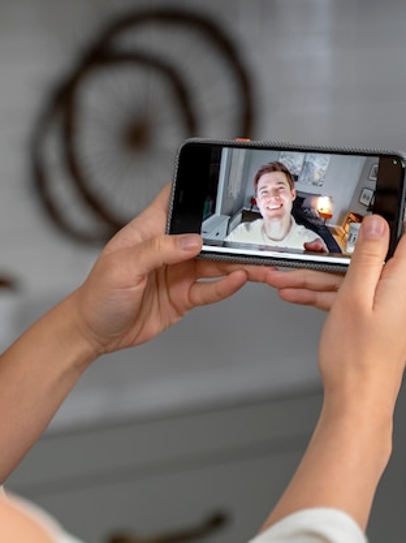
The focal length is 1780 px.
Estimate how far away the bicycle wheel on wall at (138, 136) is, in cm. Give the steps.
Edges: (32, 185), (234, 39)
True size: about 27.8 cm
Size in pixels = sqrt((234 - 32)^2 + (185 - 39)^2) = 249 px
Depth = focal length * true size / size in pixels = 1780 * 27.8 / 249 = 198.7 cm
